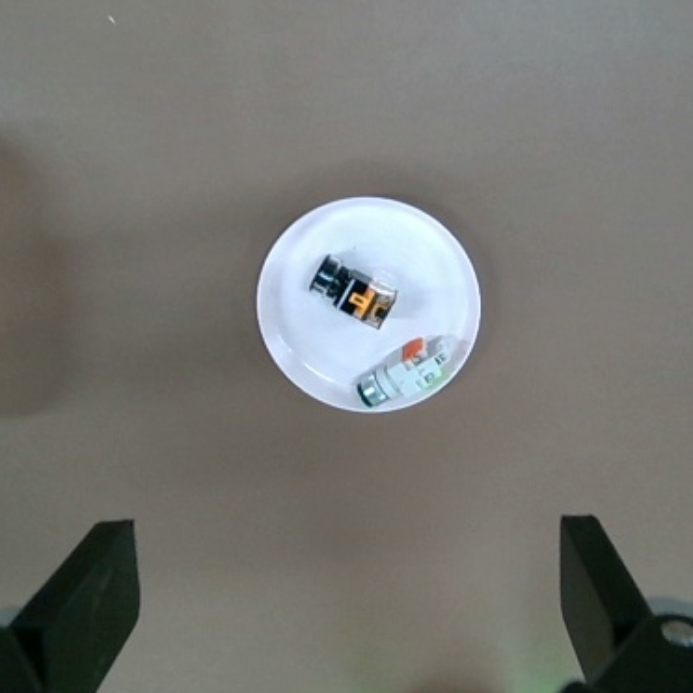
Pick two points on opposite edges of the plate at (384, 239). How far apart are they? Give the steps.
Real size ≈ 18.4 cm
Opposite edges: (258, 304), (479, 304)
Size in pixels = 479 - 258 = 221 px
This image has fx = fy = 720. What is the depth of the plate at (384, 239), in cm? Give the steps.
Depth = focal length × real size / size in pixels = 720 × 18.4 / 221 = 59.9 cm
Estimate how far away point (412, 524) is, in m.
0.660
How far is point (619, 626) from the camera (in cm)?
11.2
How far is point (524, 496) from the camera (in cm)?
64.8
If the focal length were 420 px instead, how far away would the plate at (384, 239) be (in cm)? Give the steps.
Depth = focal length × real size / size in pixels = 420 × 18.4 / 221 = 35.0 cm
